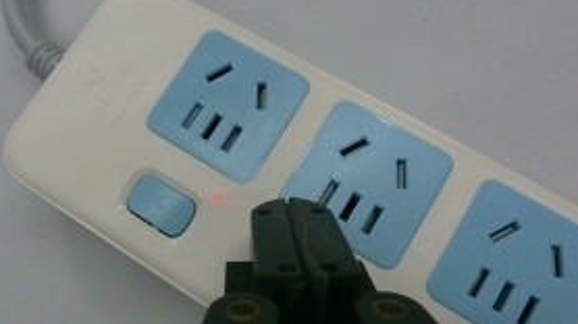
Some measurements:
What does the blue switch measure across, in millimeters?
Roughly 11 mm.
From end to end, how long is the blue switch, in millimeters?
Best guess, 18 mm.
